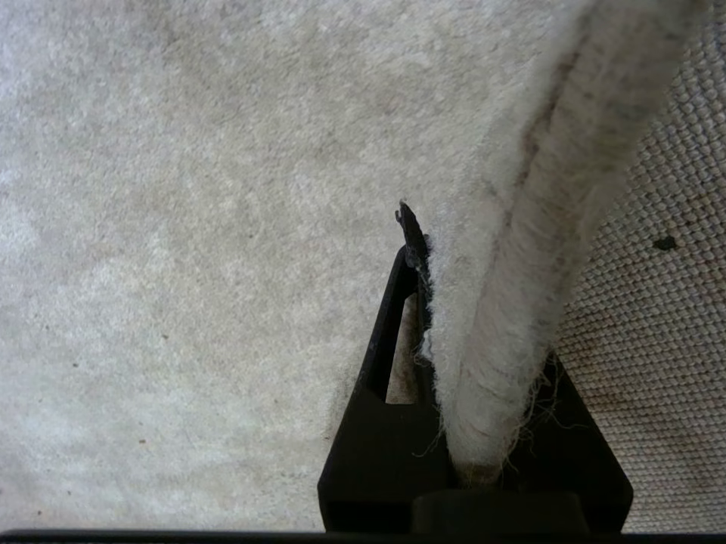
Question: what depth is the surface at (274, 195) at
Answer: Approx. 148 millimetres.

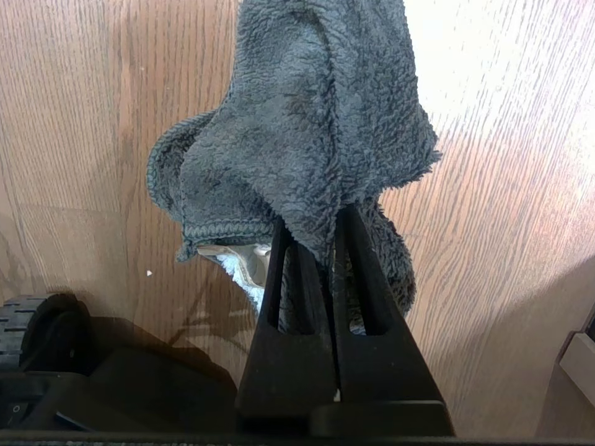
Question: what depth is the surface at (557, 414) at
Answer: Approx. 596 millimetres.

